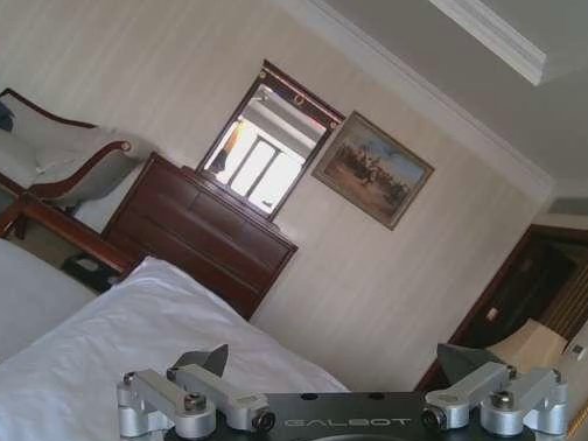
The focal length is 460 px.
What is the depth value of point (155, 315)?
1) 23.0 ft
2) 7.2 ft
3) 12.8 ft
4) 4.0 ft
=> 4
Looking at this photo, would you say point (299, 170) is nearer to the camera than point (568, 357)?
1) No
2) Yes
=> 1
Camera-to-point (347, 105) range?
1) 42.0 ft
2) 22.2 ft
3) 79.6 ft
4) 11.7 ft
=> 4
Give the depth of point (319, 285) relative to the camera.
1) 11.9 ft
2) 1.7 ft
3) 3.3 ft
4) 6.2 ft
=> 1
